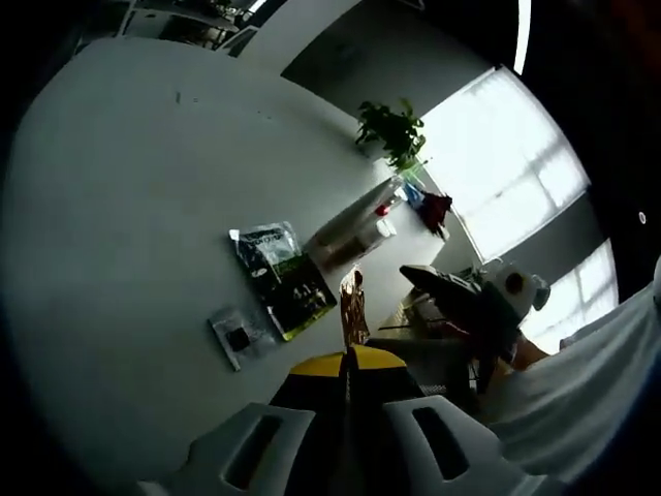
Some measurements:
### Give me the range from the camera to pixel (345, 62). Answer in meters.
around 2.271 meters

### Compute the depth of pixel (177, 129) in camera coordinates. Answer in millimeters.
around 272 millimeters

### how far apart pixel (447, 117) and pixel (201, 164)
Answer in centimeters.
around 261.9 centimeters

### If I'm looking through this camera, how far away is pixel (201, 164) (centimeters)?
around 28.6 centimeters

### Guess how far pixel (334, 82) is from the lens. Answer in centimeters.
around 243.0 centimeters

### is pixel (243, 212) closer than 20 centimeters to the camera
no

